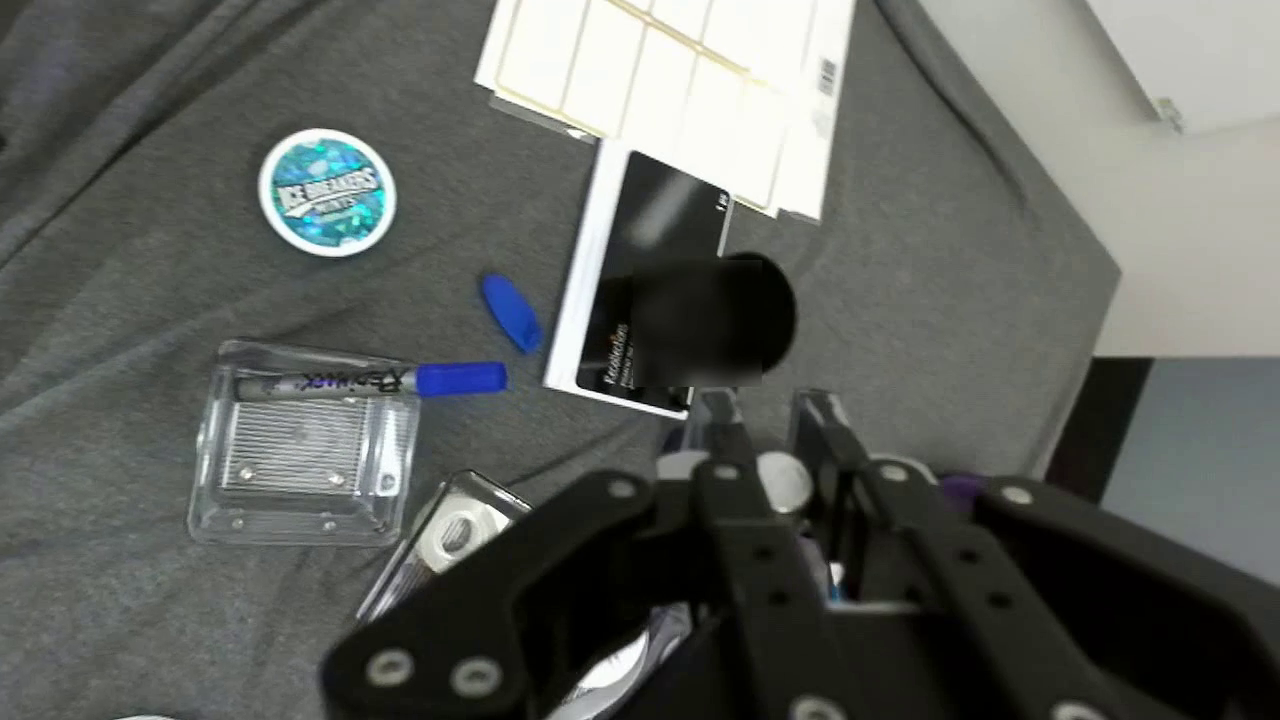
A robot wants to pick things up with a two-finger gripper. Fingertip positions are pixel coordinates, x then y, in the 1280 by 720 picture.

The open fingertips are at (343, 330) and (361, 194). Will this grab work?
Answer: No

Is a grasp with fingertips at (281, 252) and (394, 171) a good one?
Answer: Yes

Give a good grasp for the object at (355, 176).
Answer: [[257, 150], [392, 236]]

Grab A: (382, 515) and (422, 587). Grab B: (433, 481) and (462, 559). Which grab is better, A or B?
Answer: B

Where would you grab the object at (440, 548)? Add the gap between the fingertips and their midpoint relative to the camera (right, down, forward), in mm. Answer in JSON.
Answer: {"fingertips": [[428, 486], [470, 554]], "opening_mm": 58, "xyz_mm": [-130, 107, 501]}

